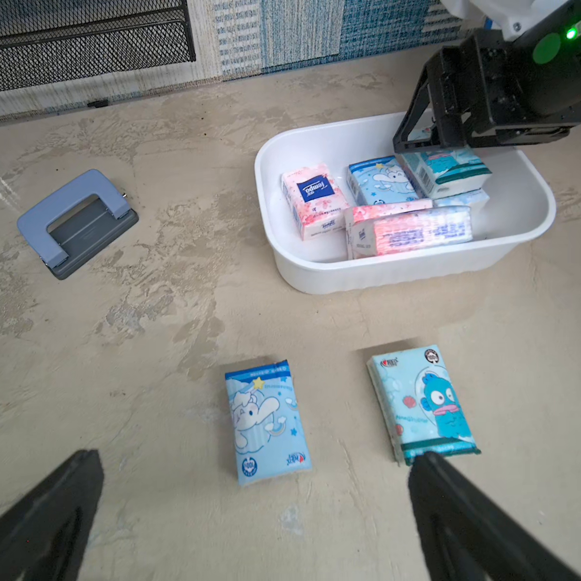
Question: fingertips—the grey-blue plastic hole punch distance?
Answer: 33.1 centimetres

Question: fingertips—the tissue pack located at [420, 402] distance?
Answer: 18.0 centimetres

Question: fingertips—the white storage box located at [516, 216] distance?
Answer: 32.0 centimetres

